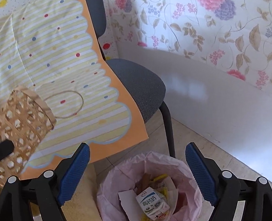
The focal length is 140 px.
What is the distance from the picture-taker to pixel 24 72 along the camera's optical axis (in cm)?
39.2

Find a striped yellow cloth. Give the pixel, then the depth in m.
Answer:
(48, 61), 0.428 m

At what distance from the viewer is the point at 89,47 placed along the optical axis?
47.7cm

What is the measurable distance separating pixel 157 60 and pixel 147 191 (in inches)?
23.43

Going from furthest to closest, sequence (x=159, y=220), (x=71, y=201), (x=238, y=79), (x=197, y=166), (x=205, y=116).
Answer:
(x=205, y=116)
(x=238, y=79)
(x=159, y=220)
(x=71, y=201)
(x=197, y=166)

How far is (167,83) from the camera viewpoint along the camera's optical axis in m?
0.725

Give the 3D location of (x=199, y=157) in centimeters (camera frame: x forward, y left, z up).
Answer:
(8.8, -4.4, -3.3)

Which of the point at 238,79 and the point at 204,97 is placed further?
the point at 204,97

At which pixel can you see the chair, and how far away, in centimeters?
(137, 87), 31.9 centimeters

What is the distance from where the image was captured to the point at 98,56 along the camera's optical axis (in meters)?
0.508

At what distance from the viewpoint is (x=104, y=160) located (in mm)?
708

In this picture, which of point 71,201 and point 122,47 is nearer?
point 71,201

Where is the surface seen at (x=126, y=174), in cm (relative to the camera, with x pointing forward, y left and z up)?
(41.5, 3.0, -20.1)

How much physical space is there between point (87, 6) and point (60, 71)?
26.6 cm

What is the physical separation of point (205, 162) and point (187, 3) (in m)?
0.538

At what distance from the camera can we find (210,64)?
1.539 feet

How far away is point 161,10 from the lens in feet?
1.587

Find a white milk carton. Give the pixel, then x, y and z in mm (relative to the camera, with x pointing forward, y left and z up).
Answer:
(151, 203), at (369, -48, -291)

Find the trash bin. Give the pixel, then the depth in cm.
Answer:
(190,183), 32.2 cm

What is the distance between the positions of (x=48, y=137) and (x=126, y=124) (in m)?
0.161

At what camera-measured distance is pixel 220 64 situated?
0.433 metres
